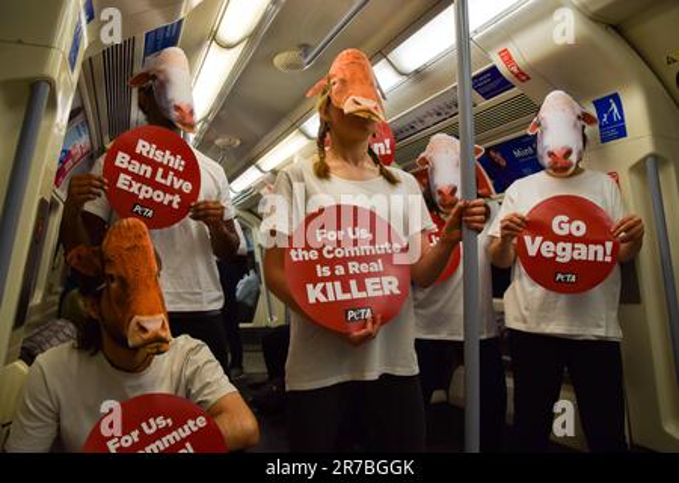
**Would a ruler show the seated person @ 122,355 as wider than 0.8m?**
no

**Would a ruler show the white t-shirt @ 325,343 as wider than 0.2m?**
yes

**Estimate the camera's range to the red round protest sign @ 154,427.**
1.35m

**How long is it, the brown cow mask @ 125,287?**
0.32m

